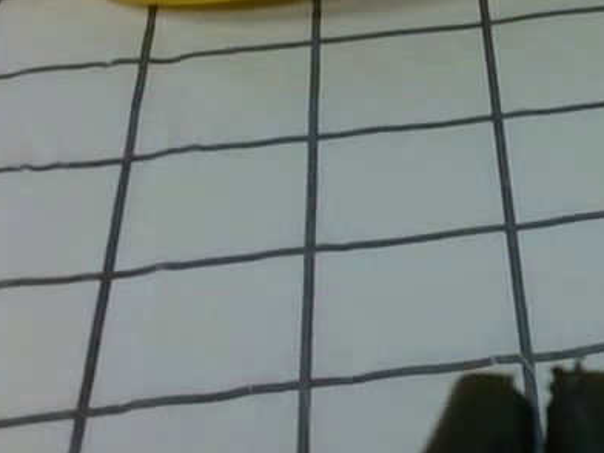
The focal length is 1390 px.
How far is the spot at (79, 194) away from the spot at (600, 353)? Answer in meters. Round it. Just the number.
0.13

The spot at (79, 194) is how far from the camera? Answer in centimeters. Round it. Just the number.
35

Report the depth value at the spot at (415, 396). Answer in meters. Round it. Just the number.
0.29

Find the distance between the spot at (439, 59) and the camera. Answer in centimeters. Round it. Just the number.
36

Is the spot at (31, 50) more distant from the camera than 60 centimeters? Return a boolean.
False

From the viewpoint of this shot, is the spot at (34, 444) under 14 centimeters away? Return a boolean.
False

